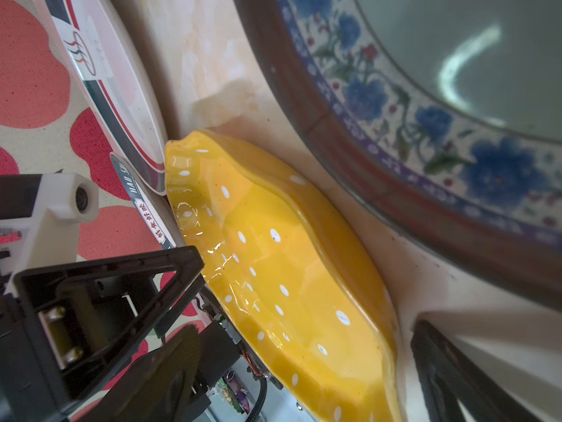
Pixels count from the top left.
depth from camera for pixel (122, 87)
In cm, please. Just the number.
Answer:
22.3
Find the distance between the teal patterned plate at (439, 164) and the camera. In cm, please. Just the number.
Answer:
5.2
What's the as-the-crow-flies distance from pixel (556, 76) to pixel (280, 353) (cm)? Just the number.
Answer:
20.8
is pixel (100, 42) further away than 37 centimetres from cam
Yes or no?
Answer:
No.
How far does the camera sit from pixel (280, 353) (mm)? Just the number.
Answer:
192
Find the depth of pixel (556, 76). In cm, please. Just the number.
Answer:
3.5
